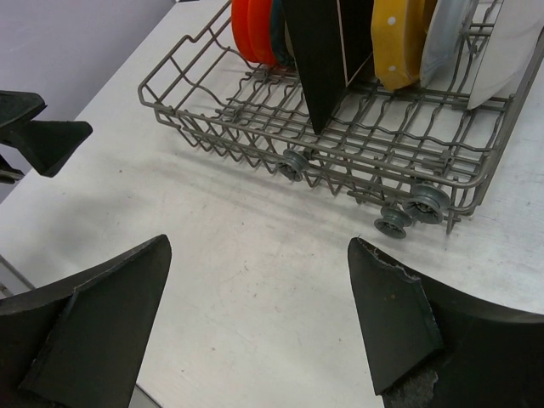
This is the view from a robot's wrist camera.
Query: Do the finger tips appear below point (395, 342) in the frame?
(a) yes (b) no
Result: b
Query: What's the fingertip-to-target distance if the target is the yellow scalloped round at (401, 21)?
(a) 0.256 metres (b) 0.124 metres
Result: a
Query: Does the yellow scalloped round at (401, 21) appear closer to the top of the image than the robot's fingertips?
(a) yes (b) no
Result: a
